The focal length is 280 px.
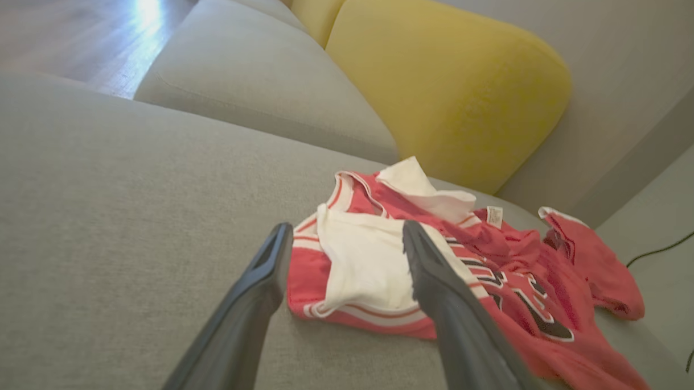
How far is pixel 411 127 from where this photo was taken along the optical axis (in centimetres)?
73.7

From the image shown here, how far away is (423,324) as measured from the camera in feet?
0.65

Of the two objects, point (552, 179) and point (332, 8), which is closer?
point (552, 179)

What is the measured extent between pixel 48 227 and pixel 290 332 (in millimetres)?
159

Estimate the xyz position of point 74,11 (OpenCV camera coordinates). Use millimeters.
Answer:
(-1401, -953, 1358)

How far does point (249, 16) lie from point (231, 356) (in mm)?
1279

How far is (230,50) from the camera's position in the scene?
63.4 centimetres

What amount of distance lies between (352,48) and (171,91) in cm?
87.5

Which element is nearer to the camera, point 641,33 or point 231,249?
point 231,249

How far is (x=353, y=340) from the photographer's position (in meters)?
0.18

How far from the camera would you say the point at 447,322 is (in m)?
0.07

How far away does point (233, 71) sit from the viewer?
550mm

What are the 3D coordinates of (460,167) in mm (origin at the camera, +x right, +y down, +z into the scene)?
(286, -68, 702)

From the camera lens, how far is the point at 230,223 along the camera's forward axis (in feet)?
0.71

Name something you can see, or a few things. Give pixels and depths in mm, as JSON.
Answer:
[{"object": "jersey", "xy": [380, 268], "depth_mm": 206}]

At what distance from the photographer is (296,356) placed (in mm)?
161

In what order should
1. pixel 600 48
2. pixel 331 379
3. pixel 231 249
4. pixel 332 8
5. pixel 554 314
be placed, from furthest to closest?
pixel 332 8, pixel 600 48, pixel 554 314, pixel 231 249, pixel 331 379

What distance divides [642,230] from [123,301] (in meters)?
1.08
